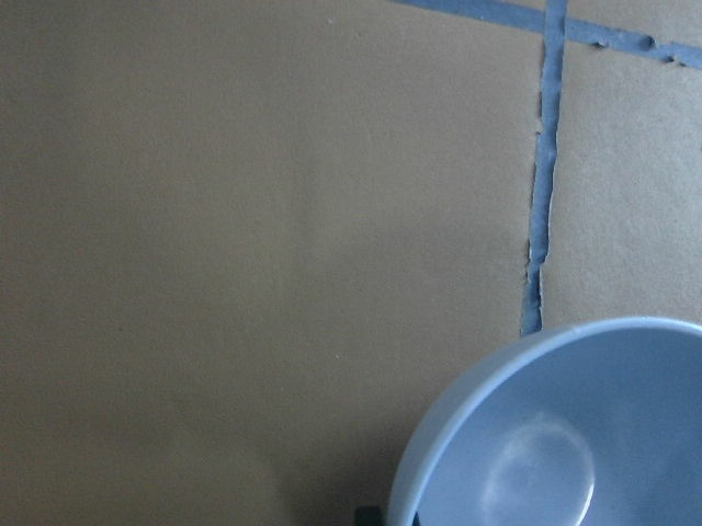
> Measure point (395, 170) to point (647, 168), straight line. Report lengths in millimetres. Leave out the unit.
111
> I'd like the distance from the camera to point (357, 214). Report lengths in millimetres. Leave out the unit.
188
> Point (330, 339) is how far from the camera in millimetres? Leave out the unit.
184
> Depth of point (395, 170) from the viewer in millimetres? Leave out the unit.
192
> depth of point (215, 487)
Report lengths in millimetres. Leave out the unit.
173
> Where along the depth axis is point (90, 447), counting from the camera in millimetres? Leave out the unit.
167
